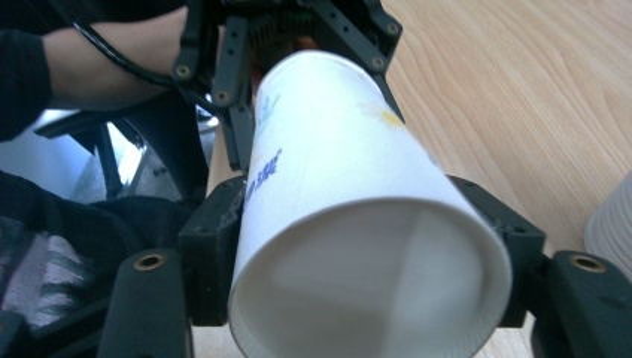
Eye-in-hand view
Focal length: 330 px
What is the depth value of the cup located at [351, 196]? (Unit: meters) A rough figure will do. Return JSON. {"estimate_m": 0.06}
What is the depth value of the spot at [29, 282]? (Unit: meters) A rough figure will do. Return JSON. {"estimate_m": 0.25}
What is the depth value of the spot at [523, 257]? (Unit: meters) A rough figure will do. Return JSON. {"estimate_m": 0.07}
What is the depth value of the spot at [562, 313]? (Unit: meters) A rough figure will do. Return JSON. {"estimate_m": 0.06}
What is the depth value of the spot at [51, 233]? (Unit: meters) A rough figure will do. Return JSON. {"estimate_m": 0.29}
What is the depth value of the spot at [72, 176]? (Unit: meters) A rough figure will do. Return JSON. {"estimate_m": 1.33}
